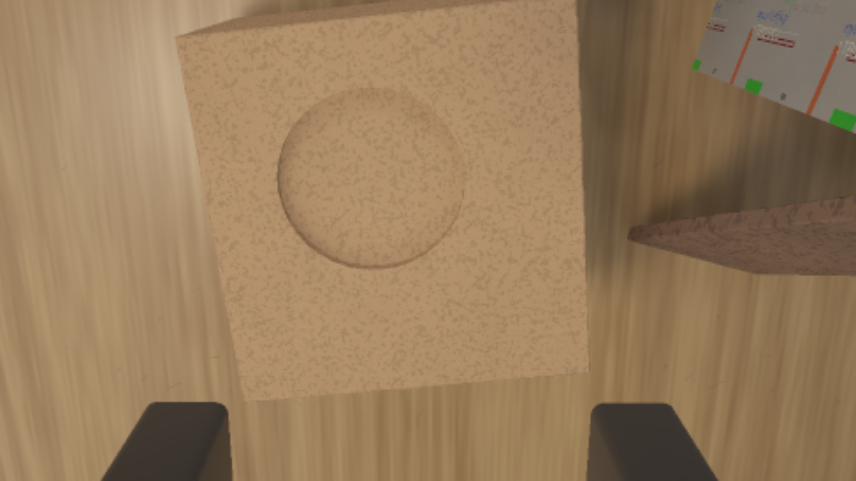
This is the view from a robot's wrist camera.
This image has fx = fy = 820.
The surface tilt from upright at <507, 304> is 90°.
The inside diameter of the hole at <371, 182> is 4.9 cm.
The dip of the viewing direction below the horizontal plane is 71°.
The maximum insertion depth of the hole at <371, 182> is 0.3 cm.
